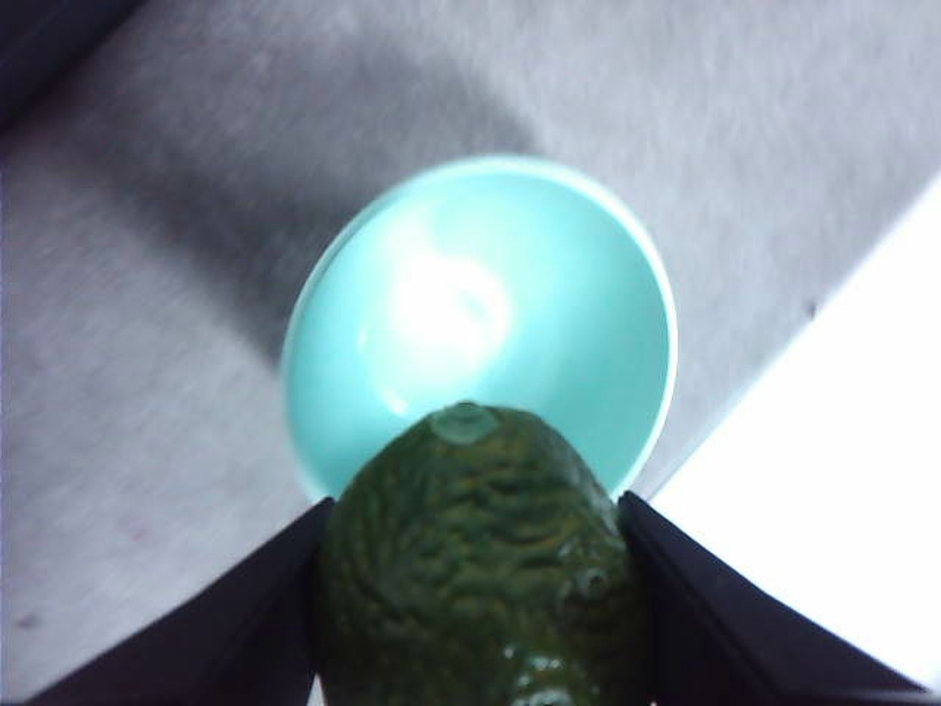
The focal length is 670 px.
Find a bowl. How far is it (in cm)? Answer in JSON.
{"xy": [497, 280], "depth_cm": 23.9}
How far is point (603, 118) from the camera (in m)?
0.247
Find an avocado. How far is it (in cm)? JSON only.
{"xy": [478, 580], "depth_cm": 8.2}
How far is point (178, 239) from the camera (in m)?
0.209
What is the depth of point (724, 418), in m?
0.296
